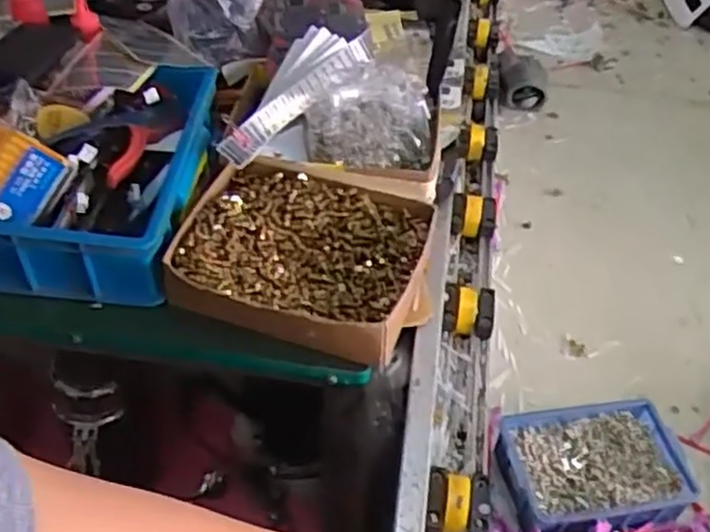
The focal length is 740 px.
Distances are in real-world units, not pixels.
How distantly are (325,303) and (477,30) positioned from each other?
674 millimetres

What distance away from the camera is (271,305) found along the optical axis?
62.4 cm

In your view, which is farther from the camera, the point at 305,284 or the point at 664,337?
the point at 664,337

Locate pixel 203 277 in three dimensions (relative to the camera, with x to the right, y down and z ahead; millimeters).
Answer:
(-131, 10, 642)

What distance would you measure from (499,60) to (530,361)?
535 millimetres

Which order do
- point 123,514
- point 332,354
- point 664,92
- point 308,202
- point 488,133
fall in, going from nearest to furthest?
point 123,514
point 332,354
point 308,202
point 488,133
point 664,92

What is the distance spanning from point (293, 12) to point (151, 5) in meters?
0.270

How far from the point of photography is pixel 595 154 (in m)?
1.037

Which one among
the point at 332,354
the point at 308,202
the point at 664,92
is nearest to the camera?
the point at 332,354

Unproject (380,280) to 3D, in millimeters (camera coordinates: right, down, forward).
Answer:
(23, 13, 668)

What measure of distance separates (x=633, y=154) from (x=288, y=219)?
579 millimetres

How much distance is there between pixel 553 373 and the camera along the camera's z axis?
751 millimetres

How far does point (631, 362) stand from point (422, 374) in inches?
10.15

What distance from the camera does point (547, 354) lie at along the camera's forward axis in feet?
2.516

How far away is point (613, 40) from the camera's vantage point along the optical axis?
1.252m

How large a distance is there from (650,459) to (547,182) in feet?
1.436

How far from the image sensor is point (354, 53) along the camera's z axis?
829 mm

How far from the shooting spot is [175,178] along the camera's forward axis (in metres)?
0.703

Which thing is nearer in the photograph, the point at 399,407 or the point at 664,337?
the point at 399,407

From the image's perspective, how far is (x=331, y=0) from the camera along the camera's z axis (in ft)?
3.187

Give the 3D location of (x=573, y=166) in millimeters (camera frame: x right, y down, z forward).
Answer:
(297, -136, 1011)

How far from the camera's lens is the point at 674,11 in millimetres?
1328

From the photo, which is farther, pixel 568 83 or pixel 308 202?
pixel 568 83
